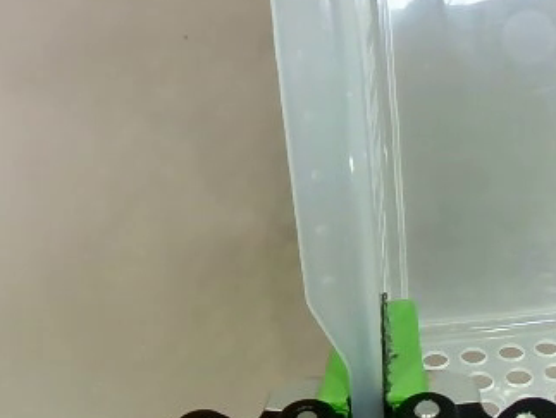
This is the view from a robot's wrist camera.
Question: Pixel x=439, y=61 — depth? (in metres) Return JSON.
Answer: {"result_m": 0.169}

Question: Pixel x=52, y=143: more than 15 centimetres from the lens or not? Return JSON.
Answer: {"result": true}

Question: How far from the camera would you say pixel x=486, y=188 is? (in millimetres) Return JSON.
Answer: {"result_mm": 182}

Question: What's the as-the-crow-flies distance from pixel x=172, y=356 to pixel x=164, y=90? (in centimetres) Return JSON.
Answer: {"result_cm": 9.6}

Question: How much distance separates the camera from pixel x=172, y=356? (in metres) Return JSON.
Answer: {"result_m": 0.221}

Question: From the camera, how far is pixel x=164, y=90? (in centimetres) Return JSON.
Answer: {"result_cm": 18.4}

